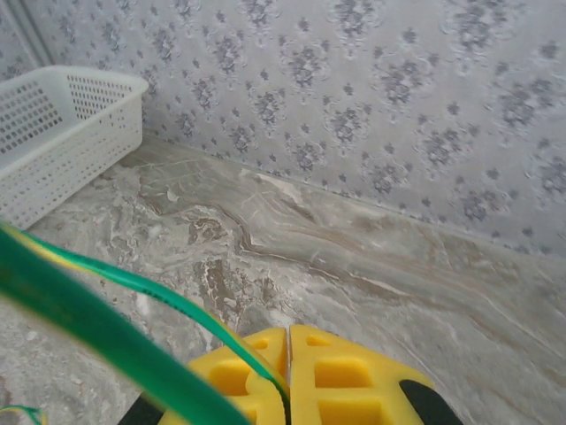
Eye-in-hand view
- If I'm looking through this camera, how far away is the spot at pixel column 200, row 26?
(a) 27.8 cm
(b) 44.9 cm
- (b)
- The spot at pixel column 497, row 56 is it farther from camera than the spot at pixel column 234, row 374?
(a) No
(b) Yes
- (b)
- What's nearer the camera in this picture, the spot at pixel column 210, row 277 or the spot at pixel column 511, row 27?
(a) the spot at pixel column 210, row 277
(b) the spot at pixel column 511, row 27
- (b)
